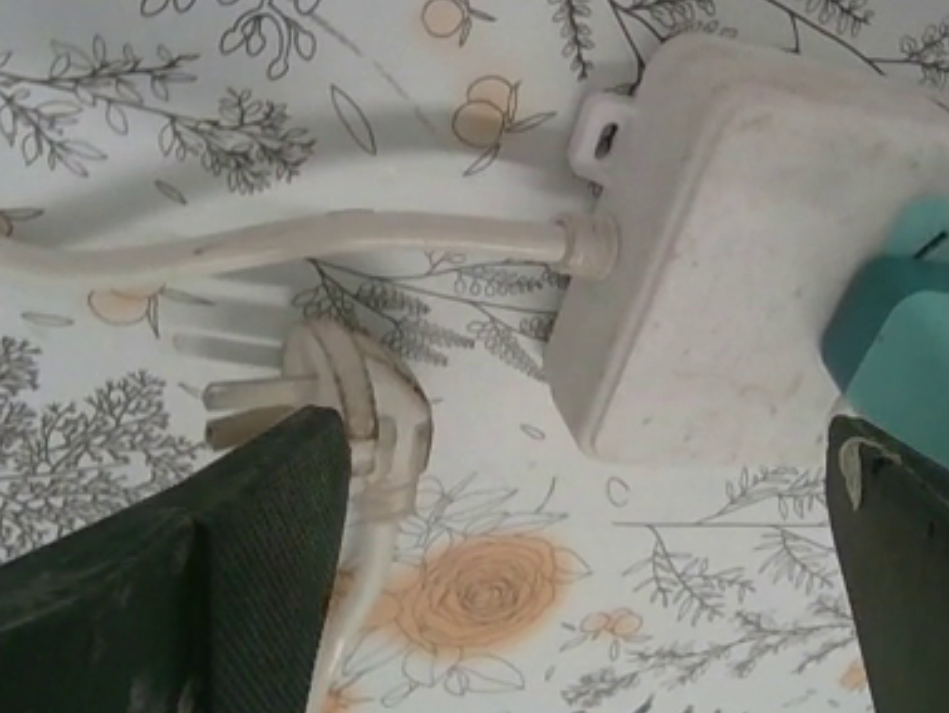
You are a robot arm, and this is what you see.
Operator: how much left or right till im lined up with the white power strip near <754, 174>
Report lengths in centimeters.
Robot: 2.7 cm to the right
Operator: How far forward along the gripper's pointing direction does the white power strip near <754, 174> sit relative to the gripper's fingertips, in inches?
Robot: 1.5 in
